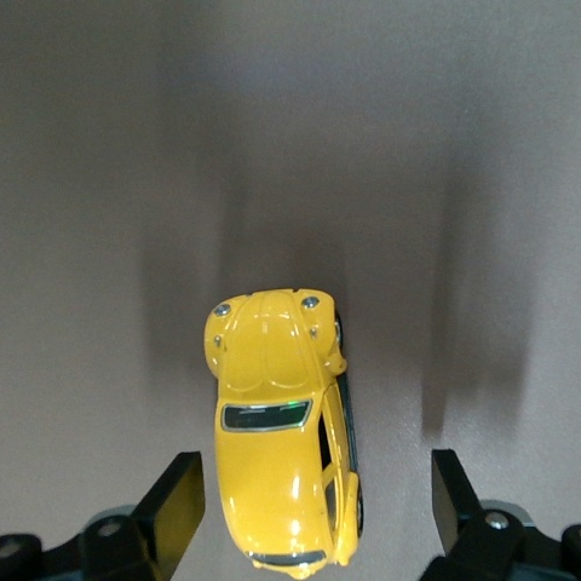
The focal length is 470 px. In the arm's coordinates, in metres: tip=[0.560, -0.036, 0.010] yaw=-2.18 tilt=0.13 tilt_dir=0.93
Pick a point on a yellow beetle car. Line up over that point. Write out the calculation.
Yellow beetle car: pixel (291, 490)
Going straight down, the gripper lands at: (318, 462)
Offset right in the picture ≈ -0.003 m
Offset up in the picture ≈ 0.004 m
Picture right, in the arm's axes = (cos(yaw), sin(yaw)) = (cos(-2.18), sin(-2.18)) = (-0.572, -0.820)
Picture up, in the arm's axes = (-sin(yaw), cos(yaw)) = (0.820, -0.572)
Move = offset right * picture right + offset up * picture up = -0.003 * (-0.572, -0.820) + 0.004 * (0.820, -0.572) = (0.005, 0.000) m
New position = tip + move = (0.560, -0.036) + (0.005, 0.000) = (0.565, -0.036) m
Distance to move = sqrt(0.005^2 + 0.000^2) = 0.005 m
Lined up before the move (within 0.02 m)? 0.005 < 0.02, so yes
